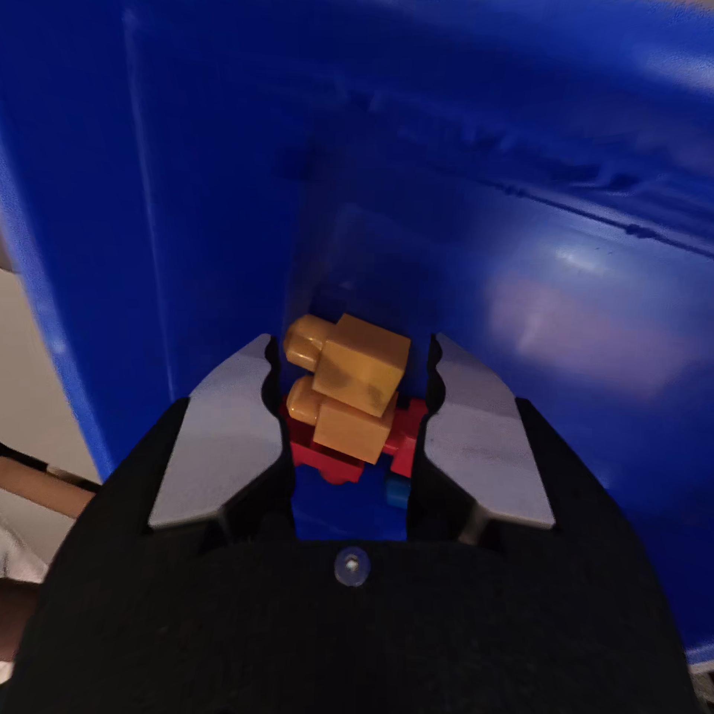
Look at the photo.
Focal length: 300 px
Question: Looking at this photo, what's the depth of the small blue block at column 398, row 494?
Answer: 18.1 cm, roughly.

Question: Say how much deeper point column 418, row 411 sits than the blue bin at column 502, row 193.
Answer: It's 5.0 cm deeper.

Question: the depth at point column 88, row 592?
Answer: 4.9 cm from the camera.

